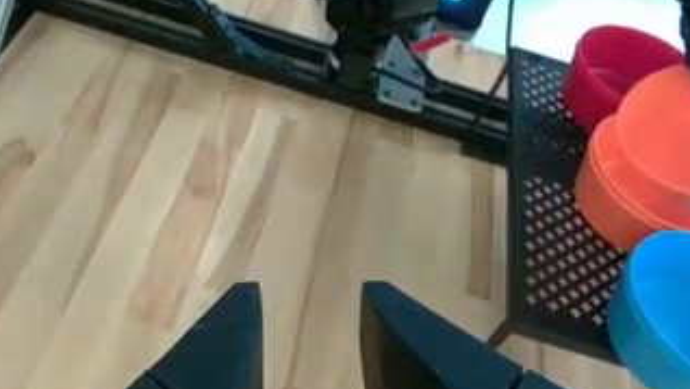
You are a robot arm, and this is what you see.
Taking depth into account, the spot at pixel (521, 35) and the spot at pixel (476, 81) are 1890 mm apart.
The z-distance from the camera to the spot at pixel (476, 81) is 864 mm.
The distance between the lens and the spot at pixel (582, 46) is 643 mm.
The spot at pixel (563, 38) appears at a camera distance of 2703 mm.
